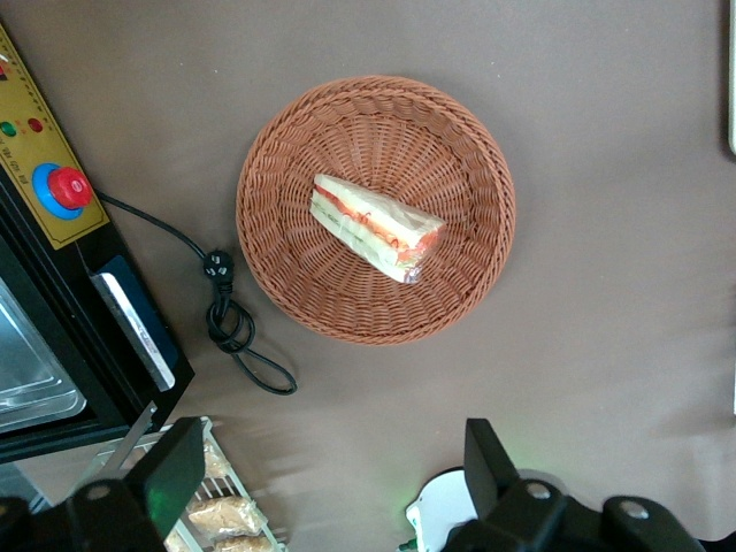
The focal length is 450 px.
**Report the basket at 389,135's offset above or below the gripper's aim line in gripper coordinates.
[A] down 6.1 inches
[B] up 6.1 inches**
[B] up 6.1 inches

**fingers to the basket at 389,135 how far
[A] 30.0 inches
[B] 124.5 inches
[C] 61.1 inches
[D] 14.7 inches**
[D] 14.7 inches

